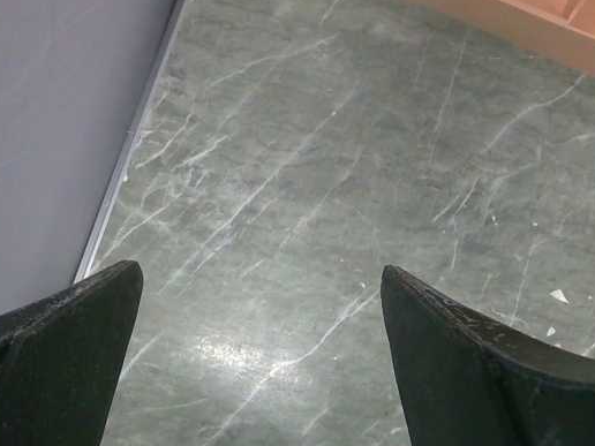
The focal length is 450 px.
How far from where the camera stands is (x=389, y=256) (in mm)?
309

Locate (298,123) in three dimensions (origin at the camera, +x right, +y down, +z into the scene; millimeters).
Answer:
(0, -68, 310)

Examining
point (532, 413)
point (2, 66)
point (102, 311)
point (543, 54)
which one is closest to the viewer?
point (532, 413)

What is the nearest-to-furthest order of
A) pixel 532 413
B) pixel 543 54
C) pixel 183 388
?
pixel 532 413, pixel 543 54, pixel 183 388

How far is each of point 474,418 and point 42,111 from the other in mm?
264

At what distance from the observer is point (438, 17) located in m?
0.301

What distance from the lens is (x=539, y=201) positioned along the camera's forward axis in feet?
0.990

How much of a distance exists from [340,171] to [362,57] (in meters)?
0.078

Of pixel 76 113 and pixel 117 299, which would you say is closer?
pixel 117 299

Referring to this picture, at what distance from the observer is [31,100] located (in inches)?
9.43

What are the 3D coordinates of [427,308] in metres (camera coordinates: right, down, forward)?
(0.030, 0.020, 0.107)

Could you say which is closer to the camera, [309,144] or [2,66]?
[2,66]

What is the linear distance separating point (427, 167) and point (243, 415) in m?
0.215

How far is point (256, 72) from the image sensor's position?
12.23 inches

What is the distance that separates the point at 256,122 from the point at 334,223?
88 millimetres

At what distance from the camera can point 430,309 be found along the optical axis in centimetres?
10.6

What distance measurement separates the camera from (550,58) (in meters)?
0.296

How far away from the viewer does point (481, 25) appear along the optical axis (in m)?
0.295

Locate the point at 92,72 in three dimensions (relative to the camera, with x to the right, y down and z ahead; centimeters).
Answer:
(-12.8, -9.4, 27.4)

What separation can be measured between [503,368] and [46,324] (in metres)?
0.084

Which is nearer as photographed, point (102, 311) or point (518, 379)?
point (518, 379)

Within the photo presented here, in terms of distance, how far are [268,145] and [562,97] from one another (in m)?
0.195

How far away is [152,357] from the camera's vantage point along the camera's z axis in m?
0.324
